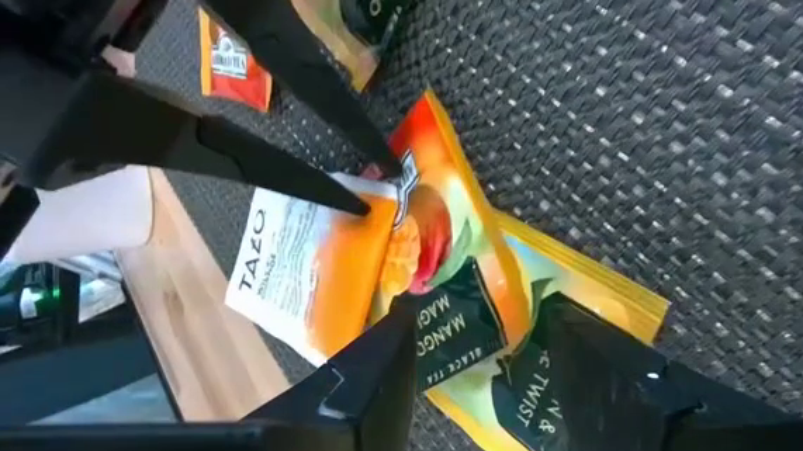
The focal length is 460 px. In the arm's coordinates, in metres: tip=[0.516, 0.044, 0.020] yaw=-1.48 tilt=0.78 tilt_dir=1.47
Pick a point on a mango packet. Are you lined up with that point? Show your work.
Mango packet: pixel (457, 304)
Going straight down, the gripper lands at: (519, 318)
Error right in the picture ~ -0.018 m
Error up in the picture ~ 0.001 m
Picture right, in the arm's axes = (cos(yaw), sin(yaw)) = (cos(-1.48), sin(-1.48)) = (0.091, -0.996)
Picture up, in the arm's axes = (-sin(yaw), cos(yaw)) = (0.996, 0.091)
Move = error right * picture right + error up * picture up = -0.018 * (0.091, -0.996) + 0.001 * (0.996, 0.091) = (-0.001, 0.018) m
Goal = tip + move = (0.516, 0.044) + (-0.001, 0.018) = (0.515, 0.062) m
Length of the move = sqrt((-0.001)**2 + 0.018**2) = 0.018 m
Lined up (within 0.02 m)? 0.018 < 0.02, so yes
